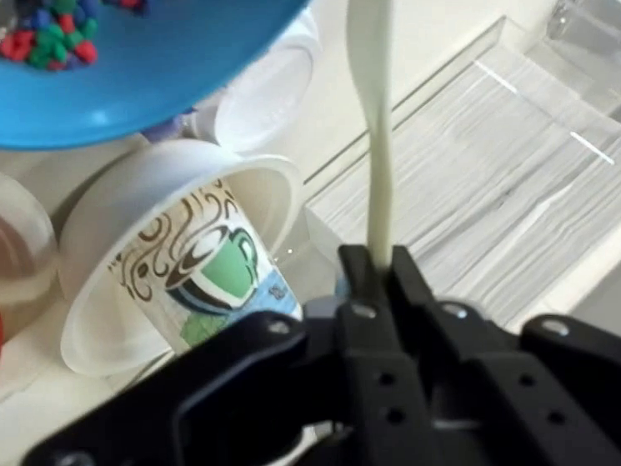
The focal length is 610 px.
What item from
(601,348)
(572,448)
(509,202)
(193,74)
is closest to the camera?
(572,448)

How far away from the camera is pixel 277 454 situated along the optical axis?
0.398 feet

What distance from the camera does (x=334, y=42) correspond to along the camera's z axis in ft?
1.20

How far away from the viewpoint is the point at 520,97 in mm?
526

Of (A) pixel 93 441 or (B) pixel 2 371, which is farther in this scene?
(B) pixel 2 371

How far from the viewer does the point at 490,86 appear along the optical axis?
1.739ft

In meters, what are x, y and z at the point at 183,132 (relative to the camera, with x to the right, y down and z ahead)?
(-0.065, -0.051, 0.306)

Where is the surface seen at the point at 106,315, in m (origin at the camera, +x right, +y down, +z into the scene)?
(-0.111, 0.045, 0.324)

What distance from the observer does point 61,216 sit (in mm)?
291

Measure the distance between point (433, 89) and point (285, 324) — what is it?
1.423 feet

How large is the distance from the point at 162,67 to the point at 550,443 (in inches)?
6.11

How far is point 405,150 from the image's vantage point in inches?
20.01

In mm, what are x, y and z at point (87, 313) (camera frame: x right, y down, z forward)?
(-114, 41, 305)

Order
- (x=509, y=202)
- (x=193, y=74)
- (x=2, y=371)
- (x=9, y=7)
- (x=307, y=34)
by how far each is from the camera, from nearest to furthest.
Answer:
(x=9, y=7) → (x=193, y=74) → (x=2, y=371) → (x=307, y=34) → (x=509, y=202)

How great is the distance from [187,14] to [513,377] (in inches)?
6.03

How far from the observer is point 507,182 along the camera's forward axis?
1.619 ft

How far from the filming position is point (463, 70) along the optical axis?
1.757ft

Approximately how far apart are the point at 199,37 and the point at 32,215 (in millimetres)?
115

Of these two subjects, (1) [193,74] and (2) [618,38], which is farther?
(2) [618,38]

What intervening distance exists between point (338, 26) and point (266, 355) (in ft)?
0.93

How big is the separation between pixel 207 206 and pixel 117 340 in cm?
10.3

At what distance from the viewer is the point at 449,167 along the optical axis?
50.1cm

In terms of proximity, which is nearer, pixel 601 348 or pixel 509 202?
pixel 601 348
